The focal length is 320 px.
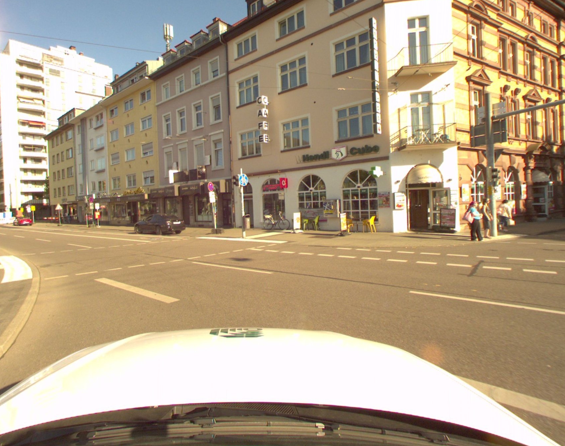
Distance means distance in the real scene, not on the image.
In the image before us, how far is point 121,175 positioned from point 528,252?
35094 mm

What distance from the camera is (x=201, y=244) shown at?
13.5 meters

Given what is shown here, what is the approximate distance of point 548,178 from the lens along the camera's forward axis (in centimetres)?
2346

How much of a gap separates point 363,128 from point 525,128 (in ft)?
38.9

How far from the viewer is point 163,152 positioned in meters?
29.0

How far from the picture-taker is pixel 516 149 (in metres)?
21.6

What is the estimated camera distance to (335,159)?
19.2m

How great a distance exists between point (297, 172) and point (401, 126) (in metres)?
6.49

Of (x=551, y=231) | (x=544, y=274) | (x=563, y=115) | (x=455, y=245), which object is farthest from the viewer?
(x=563, y=115)

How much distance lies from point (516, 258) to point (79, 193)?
155 feet

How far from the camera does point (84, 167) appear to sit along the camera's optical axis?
39331 millimetres

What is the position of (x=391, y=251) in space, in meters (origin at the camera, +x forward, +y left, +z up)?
(10.07, -3.05, -0.80)

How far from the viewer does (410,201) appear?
1802cm

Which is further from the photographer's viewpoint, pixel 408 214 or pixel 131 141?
pixel 131 141

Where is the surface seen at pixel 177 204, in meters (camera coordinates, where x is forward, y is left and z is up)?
(30.27, 10.45, 1.74)

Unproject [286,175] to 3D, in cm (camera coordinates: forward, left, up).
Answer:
(2122, -8, 307)

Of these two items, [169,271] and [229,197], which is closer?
[169,271]

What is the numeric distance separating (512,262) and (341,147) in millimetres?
11601

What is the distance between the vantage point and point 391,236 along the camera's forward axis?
1508cm

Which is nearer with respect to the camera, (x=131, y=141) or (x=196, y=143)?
(x=196, y=143)

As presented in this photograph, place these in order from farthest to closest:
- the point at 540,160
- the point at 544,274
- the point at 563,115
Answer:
the point at 563,115, the point at 540,160, the point at 544,274

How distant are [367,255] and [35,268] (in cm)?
920

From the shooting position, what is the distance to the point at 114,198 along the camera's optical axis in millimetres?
32198
